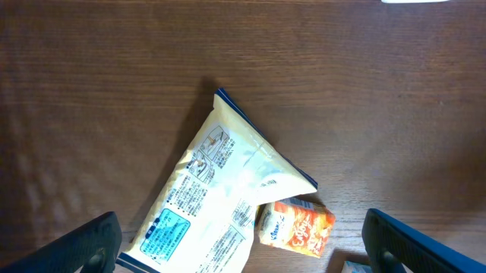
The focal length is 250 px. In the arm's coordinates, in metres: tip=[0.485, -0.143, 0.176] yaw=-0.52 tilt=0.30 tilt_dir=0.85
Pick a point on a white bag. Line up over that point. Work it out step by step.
White bag: pixel (231, 175)
Spot straight below the gripper: (233, 150)
Gap right in the image ≈ -0.001 m
Gap up in the image ≈ -0.024 m
Image right, in the arm's axes = (cos(yaw), sin(yaw)) = (cos(-0.52), sin(-0.52)) = (0.868, -0.497)
Image up, in the arm's axes = (-sin(yaw), cos(yaw)) = (0.497, 0.868)
Move = gap right × image right + gap up × image up = -0.001 × (0.868, -0.497) + (-0.024) × (0.497, 0.868) = (-0.013, -0.020) m
Goal = tip + move = (0.485, -0.143) + (-0.013, -0.020) = (0.472, -0.163) m
Distance to move = √((-0.013)² + (-0.020)²) = 0.024 m
Already lined up (within 0.02 m)? 0.024 ≥ 0.02, so no
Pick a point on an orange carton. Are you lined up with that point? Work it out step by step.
Orange carton: pixel (296, 223)
Spot straight below the gripper: (233, 150)
Gap right in the image ≈ 0.069 m
Gap up in the image ≈ -0.088 m
Image right, in the arm's axes = (cos(yaw), sin(yaw)) = (cos(-0.52), sin(-0.52)) = (0.868, -0.497)
Image up, in the arm's axes = (-sin(yaw), cos(yaw)) = (0.497, 0.868)
Move = gap right × image right + gap up × image up = 0.069 × (0.868, -0.497) + (-0.088) × (0.497, 0.868) = (0.016, -0.111) m
Goal = tip + move = (0.485, -0.143) + (0.016, -0.111) = (0.501, -0.254) m
Distance to move = √(0.016² + (-0.111)²) = 0.112 m
Lined up (within 0.02 m)? 0.112 ≥ 0.02, so no
